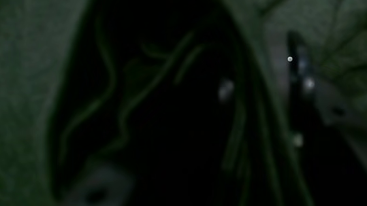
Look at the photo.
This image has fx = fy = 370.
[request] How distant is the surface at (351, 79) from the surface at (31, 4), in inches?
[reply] 4.7 in.
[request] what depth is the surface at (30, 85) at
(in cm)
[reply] 14.2 cm.
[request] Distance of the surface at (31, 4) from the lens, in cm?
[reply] 14.3 cm.
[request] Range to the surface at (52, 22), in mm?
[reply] 141 mm.
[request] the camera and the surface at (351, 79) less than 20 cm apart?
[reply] Yes.
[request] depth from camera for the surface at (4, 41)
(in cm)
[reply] 14.5 cm.
